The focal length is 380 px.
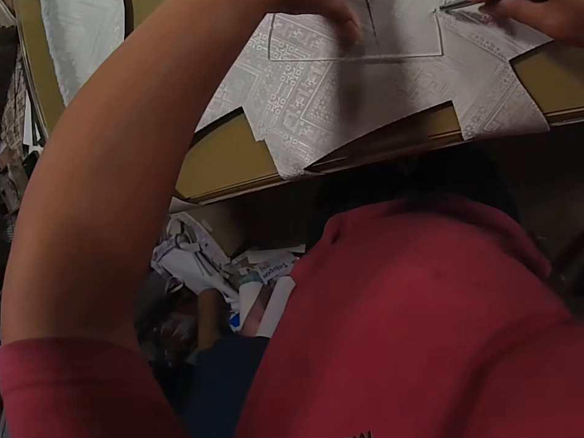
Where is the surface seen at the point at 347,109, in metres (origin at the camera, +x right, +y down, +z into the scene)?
(0.050, -0.104, 0.343)

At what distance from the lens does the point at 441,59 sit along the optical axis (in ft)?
0.956

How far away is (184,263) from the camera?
5.830 feet

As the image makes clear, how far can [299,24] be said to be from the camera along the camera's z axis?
0.321m

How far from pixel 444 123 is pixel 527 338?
0.207 meters

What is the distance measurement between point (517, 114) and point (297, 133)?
213 millimetres

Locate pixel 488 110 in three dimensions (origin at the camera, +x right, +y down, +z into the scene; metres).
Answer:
(0.172, -0.099, 0.294)

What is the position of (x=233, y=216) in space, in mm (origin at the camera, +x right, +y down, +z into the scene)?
(-266, -12, 1686)

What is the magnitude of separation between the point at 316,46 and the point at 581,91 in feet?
0.841

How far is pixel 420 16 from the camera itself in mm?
279

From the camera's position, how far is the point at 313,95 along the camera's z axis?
350 millimetres

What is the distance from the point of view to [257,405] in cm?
20.7

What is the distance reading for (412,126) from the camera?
13.10 inches

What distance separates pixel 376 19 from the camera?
0.293 metres

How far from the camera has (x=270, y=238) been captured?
1683 millimetres
